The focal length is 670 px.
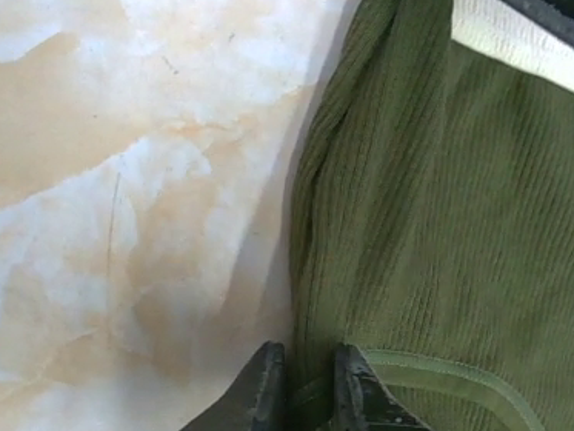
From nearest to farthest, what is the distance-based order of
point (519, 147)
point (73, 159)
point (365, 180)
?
point (73, 159)
point (365, 180)
point (519, 147)

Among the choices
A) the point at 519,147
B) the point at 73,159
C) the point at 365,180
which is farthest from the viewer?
the point at 519,147

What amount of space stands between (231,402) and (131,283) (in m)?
0.04

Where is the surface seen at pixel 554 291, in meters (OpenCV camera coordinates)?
(0.077, 0.022, 0.188)

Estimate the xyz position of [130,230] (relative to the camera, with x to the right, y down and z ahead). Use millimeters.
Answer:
(-32, 3, 138)

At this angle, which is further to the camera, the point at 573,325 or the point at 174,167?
the point at 573,325

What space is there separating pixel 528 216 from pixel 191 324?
3.89 inches

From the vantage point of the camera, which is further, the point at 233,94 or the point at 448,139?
the point at 448,139

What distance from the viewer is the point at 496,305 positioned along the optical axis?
0.18m

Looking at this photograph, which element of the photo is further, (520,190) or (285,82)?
(520,190)

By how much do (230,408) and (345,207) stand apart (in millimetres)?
66

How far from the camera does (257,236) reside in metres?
0.15

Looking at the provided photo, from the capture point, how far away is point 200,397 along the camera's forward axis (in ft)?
0.48

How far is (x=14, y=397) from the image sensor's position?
0.13 meters

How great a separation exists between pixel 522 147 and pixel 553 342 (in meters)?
0.06

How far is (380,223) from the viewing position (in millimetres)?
163

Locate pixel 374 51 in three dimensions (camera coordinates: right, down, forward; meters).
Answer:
(0.021, -0.038, 0.161)

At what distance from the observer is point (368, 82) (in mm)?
159

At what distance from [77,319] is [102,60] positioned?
0.05m

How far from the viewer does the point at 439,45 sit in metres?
0.17

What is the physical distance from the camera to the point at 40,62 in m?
0.13

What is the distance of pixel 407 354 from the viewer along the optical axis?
0.551ft

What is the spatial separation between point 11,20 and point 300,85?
6.0cm
